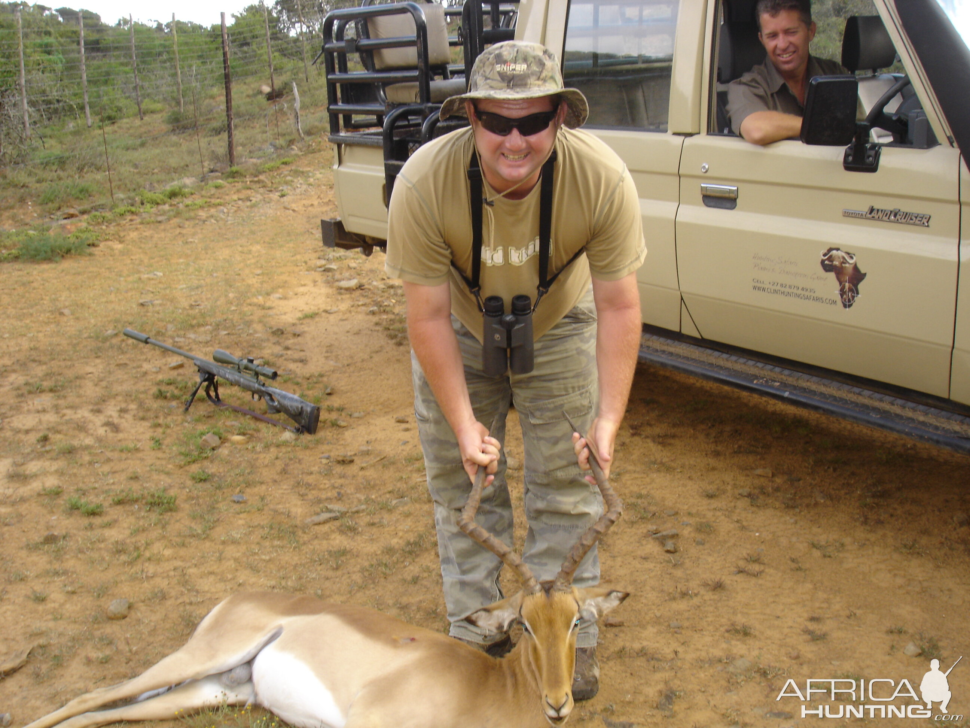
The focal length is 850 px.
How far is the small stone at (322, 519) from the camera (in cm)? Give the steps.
Edges: (305, 523), (340, 513)
Real span ≈ 18.8 cm
Apparent span = √((340 − 305)² + (523 − 513)²) = 36 px
Depth = focal length × real span / apparent span = 850 × 18.8 / 36 = 443.9 cm
